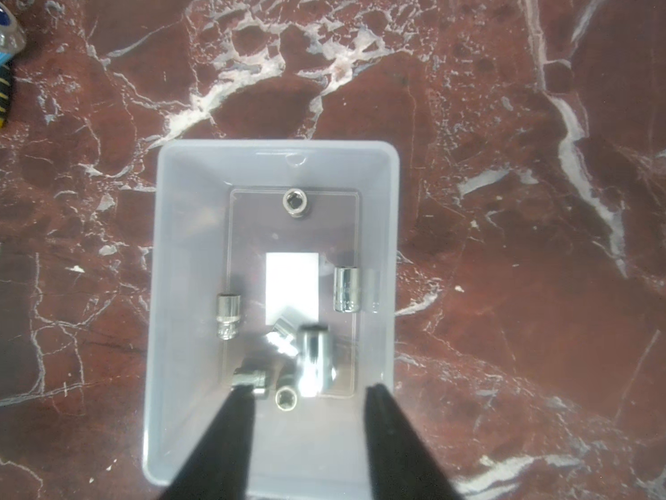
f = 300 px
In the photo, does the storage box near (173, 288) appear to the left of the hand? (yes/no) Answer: Yes.
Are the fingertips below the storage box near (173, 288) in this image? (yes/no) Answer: Yes.
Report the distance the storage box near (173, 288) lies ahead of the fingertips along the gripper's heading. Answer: 0.059 m.
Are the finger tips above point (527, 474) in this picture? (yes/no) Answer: Yes.
